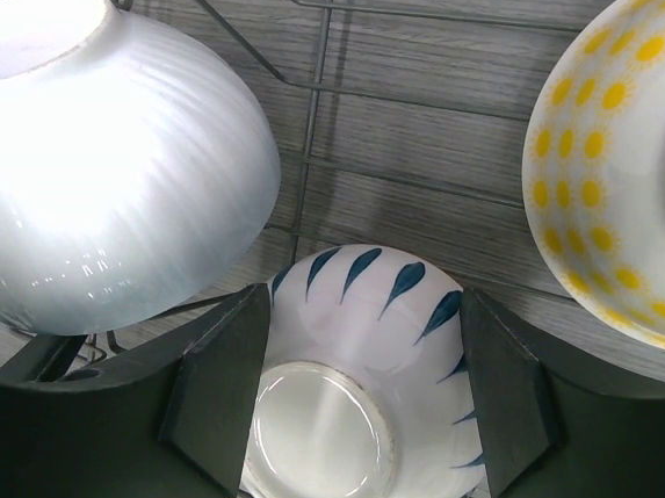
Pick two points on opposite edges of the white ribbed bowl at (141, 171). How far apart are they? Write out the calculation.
True size ≈ 9.2 cm
Opposite edges: (139, 16), (139, 319)
Size in the image = 319 - 16 = 303 px
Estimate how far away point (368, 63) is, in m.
0.195
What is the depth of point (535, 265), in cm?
18.6
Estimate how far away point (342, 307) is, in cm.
13.7
